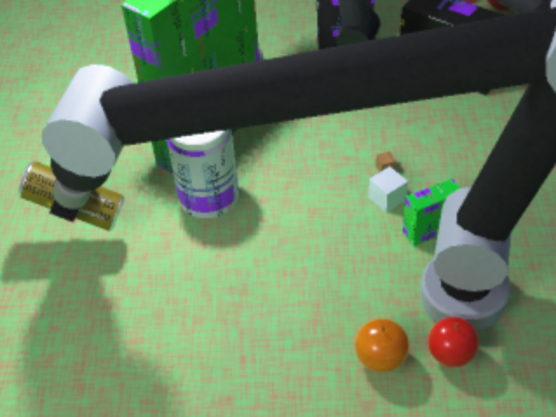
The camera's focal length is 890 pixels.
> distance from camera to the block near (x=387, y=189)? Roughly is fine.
124 cm
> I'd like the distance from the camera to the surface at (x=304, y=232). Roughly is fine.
125 cm
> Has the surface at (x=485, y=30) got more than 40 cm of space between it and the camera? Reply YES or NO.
YES
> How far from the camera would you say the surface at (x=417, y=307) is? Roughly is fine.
115 cm
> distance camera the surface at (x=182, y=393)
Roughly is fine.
108 cm
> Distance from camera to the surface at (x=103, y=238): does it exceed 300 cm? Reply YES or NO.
NO
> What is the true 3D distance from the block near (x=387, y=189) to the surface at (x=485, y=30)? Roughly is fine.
43 cm
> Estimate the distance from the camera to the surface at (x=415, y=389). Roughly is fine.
107 cm
